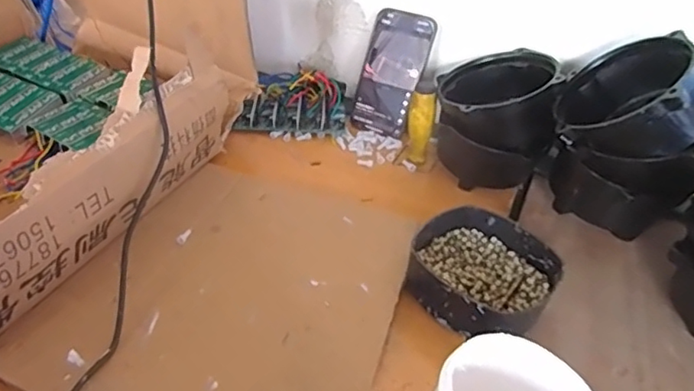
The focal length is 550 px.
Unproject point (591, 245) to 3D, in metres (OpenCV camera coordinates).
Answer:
(0.255, 0.050, 0.672)

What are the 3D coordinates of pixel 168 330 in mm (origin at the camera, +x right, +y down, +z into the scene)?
(-163, 123, 494)

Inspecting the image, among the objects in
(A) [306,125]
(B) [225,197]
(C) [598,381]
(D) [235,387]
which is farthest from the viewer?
(A) [306,125]

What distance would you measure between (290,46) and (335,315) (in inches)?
18.60

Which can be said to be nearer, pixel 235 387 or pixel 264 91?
pixel 235 387

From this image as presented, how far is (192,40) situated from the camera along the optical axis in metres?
0.575

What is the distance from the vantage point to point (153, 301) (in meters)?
0.514

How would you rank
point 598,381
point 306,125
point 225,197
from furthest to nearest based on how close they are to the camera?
point 306,125, point 225,197, point 598,381

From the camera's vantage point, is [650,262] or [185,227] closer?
[185,227]

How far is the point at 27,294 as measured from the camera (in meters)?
0.459

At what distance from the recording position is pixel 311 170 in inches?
28.11

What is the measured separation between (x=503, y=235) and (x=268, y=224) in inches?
9.52

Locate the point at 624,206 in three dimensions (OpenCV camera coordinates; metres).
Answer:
(0.271, 0.007, 0.634)

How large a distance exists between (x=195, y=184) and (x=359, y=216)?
0.197 m

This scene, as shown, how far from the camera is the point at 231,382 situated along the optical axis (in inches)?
18.20

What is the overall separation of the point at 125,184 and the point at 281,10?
0.420m

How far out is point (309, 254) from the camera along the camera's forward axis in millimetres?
585

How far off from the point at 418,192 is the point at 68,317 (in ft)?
1.385

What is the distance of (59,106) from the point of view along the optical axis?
0.617 metres

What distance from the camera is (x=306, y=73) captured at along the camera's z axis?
806mm

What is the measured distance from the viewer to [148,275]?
53.7cm

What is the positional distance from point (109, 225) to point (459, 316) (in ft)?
1.127
